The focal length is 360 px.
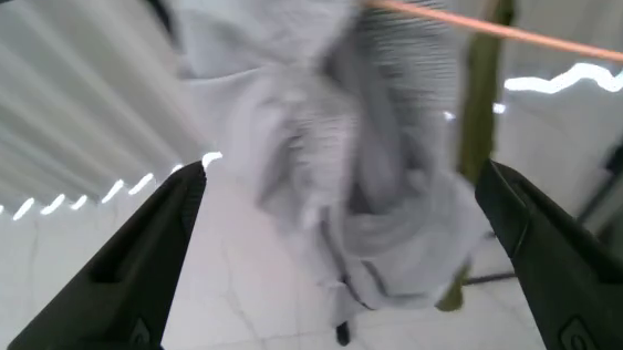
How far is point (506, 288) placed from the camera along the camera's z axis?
1121 mm

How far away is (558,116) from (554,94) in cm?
11.6

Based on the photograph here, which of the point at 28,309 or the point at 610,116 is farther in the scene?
the point at 28,309

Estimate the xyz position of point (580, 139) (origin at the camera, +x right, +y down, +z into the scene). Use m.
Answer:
(0.971, -0.130, 1.292)

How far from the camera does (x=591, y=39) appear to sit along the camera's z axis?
4.185ft

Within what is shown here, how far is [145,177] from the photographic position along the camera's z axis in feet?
5.680

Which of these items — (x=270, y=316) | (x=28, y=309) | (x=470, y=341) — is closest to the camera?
(x=470, y=341)

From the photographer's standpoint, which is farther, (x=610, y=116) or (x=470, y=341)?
(x=610, y=116)

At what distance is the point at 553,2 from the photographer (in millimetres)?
1148

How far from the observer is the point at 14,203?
1815 millimetres

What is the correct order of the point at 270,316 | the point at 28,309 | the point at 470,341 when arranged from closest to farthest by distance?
1. the point at 470,341
2. the point at 270,316
3. the point at 28,309

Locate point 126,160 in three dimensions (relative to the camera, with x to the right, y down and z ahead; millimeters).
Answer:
(-826, -67, 1607)

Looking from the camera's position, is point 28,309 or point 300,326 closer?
point 300,326

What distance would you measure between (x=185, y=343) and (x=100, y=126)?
35.50 inches

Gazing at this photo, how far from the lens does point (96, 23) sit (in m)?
1.129

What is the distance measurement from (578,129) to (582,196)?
288 mm

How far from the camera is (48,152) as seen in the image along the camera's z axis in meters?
1.509

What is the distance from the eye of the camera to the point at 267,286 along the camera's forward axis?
4.388ft

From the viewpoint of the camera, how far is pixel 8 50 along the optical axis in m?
1.136

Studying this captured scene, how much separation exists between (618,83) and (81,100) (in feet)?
6.602

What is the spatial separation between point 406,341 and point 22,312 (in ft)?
5.395

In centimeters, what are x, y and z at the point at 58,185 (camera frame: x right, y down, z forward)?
(-119.8, 5.0, 169.0)

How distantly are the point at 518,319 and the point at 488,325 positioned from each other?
8.7 centimetres
